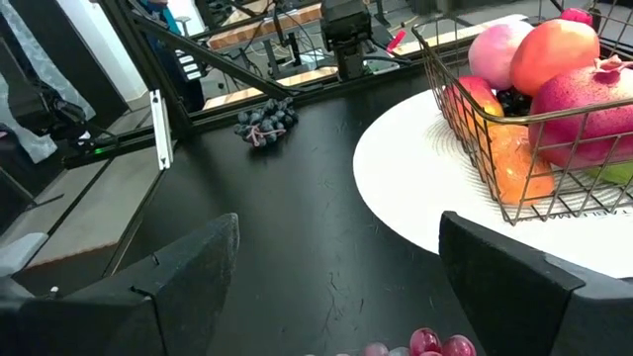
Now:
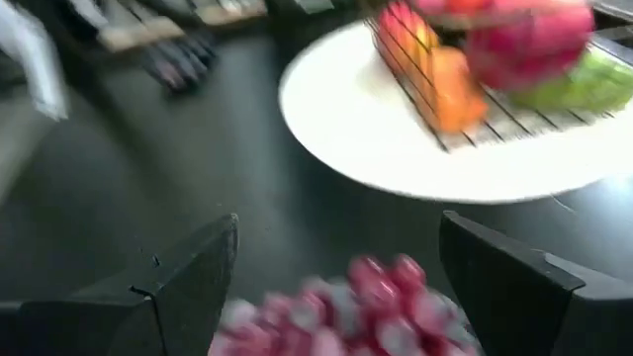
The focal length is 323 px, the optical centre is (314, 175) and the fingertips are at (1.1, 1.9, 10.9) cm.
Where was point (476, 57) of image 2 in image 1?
[538, 139]
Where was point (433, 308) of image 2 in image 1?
out of view
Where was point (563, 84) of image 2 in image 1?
out of view
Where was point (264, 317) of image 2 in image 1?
out of view
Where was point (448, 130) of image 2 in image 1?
[511, 202]
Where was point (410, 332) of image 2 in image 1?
out of view
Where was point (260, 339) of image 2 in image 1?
out of view
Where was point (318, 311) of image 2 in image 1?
out of view
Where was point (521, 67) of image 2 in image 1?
[587, 152]
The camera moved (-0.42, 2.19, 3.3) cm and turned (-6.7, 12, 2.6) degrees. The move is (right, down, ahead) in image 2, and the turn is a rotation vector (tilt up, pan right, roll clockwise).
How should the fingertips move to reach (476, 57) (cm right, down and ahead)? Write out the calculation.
In image 1: (538, 139)
Lens distortion: small
With the camera's turn undone = (538, 139) rotated by (6.7, -12, -2.6) degrees = (450, 98)
Shift in y = 98 − 57 = 41 px
Pixels from centre = 98 − 175 = -77 px
Depth = (focal length × move down − pixels from centre × move ahead) ÷ shift = (323 × 2.19 − (-77) × 3.3) ÷ 41 = (707.37 − (-254.1)) ÷ 41 = 961.47 ÷ 41 = 23.5 cm
Right of the camera ≈ 12.0 cm
Down from the camera ≈ -8.6 cm
Offset = (right, down, depth) − fingertips = (12.0, -8.6, 23.5) − (1.1, 1.9, 10.9) = (10.9, -10.5, 12.6) cm
Would closing now pinch that exact spot? no
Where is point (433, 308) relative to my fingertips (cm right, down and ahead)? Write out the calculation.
In image 1: out of view, so can't triangulate
Depth by eye ≈ 14.7 cm
Right of the camera = (x − centre x) × depth ÷ focal length = (433 − 314) × 14.7 ÷ 323 = 5.4 cm
Down from the camera = (y − centre y) × depth ÷ focal length = (308 − 175) × 14.7 ÷ 323 = 6.1 cm
Offset = (right, down, depth) − fingertips = (5.4, 6.1, 14.7) − (1.1, 1.9, 10.9) = (4.3, 4.2, 3.8) cm
Would closing now pinch that exact spot? no
